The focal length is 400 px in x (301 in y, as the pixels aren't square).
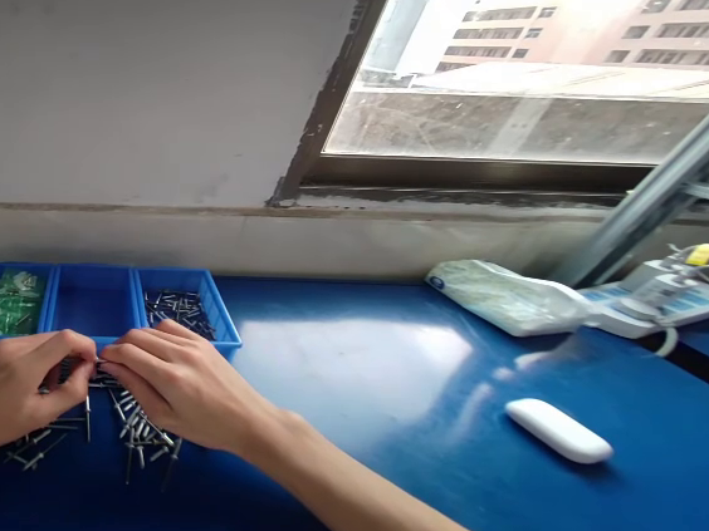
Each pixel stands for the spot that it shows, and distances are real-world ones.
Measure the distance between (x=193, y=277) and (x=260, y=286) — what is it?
0.129 m

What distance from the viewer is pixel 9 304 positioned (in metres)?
0.334

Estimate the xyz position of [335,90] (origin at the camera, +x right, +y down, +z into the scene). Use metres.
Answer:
(0.001, -0.255, 0.490)

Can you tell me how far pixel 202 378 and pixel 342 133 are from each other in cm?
44.8

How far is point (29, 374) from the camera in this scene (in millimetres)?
239

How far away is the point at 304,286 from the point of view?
0.670 m

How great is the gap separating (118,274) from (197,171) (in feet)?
0.649

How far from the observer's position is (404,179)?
74.8cm

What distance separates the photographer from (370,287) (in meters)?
0.719

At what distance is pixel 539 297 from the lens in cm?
70.3

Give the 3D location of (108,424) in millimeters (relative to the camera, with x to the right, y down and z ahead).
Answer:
(-188, 192, 344)

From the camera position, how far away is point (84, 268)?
0.444 metres

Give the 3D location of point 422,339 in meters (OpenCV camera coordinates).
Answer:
(0.064, 0.108, 0.629)

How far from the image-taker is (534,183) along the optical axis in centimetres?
88.3

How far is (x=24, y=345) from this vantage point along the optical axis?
24.2 centimetres

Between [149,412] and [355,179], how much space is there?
20.61 inches

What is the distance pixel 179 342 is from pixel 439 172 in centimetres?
56.5
